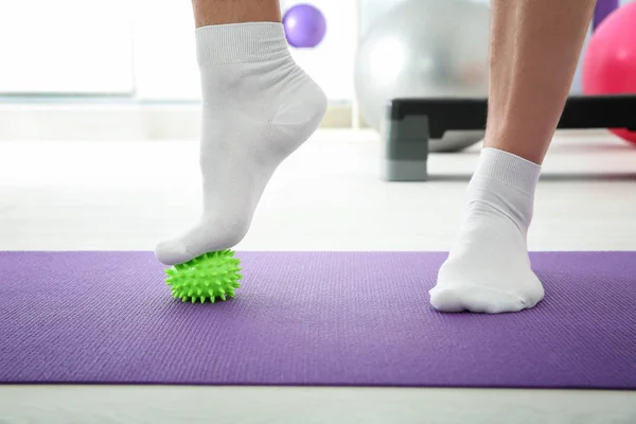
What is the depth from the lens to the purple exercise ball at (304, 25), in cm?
430.5
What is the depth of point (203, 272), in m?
0.985
